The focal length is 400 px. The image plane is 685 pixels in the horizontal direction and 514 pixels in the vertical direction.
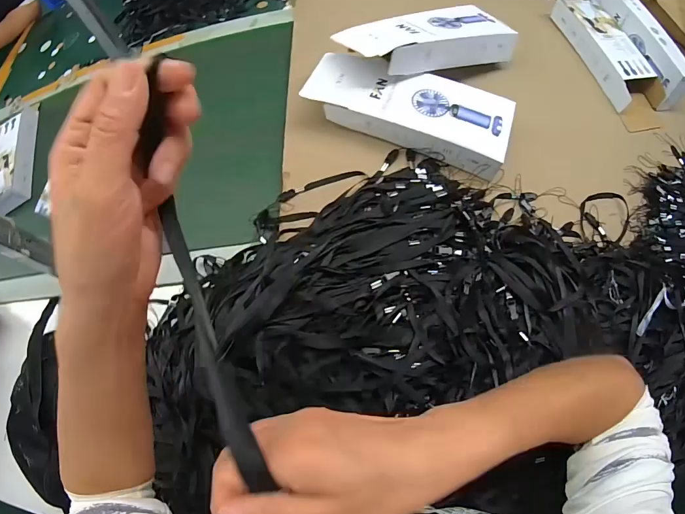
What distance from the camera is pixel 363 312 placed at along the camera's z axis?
1.213 feet

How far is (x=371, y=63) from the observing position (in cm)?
48.1

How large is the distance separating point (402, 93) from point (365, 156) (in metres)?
0.09

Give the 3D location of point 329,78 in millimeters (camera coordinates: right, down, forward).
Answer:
(-12, -222, 468)

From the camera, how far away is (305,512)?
14.5 centimetres

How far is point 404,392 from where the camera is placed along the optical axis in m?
0.34

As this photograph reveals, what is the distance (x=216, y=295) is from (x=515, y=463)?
0.36 m

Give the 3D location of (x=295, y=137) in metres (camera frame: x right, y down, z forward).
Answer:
(-0.059, -0.156, 0.505)

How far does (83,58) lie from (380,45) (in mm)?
691

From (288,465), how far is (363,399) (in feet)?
0.60

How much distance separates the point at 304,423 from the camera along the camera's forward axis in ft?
0.55

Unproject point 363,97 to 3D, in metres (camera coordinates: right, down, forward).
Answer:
(0.028, -0.190, 0.456)

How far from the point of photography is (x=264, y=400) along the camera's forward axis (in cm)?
30.2

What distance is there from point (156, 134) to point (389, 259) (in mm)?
286

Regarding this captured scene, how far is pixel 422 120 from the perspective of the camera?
441 mm

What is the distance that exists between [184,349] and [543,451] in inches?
15.12

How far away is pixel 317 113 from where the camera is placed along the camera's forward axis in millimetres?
506

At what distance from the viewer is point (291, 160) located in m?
0.49
